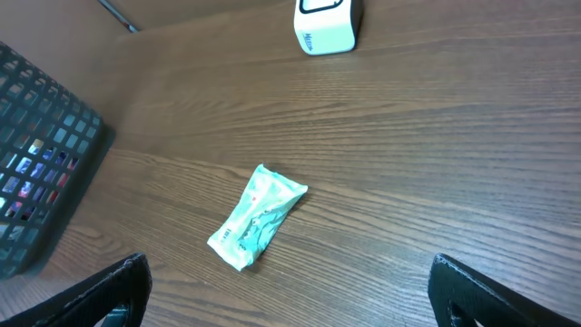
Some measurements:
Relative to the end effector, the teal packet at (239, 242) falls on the left.
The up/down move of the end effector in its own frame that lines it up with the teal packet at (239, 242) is 6.2 in down.
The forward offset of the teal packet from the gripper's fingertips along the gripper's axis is 8.0 in.
